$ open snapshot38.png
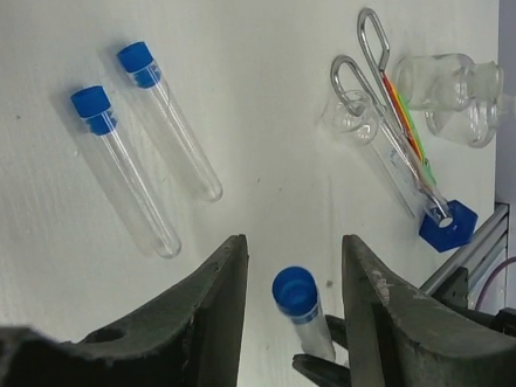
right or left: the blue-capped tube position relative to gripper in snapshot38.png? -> Left.
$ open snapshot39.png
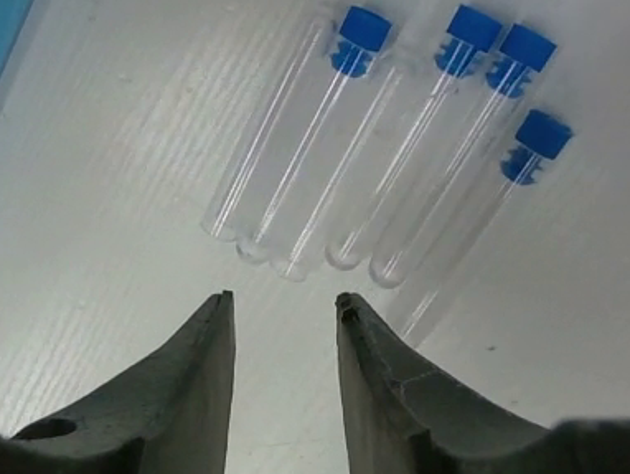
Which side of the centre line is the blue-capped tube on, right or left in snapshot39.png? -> Right.
